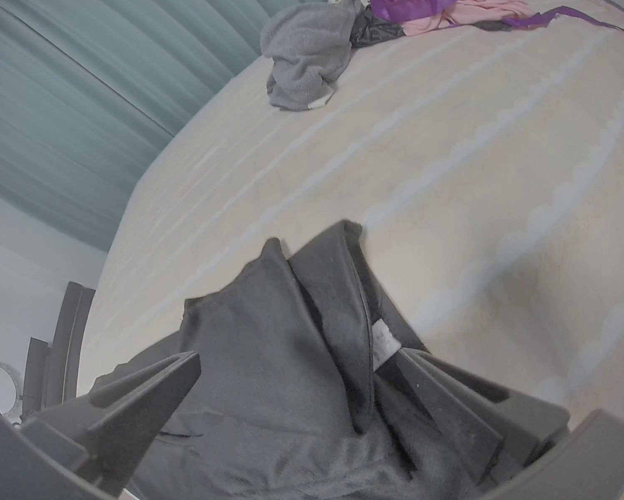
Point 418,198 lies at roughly 0.144 m from the camera.
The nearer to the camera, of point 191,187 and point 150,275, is point 150,275.
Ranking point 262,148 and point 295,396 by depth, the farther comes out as point 262,148.
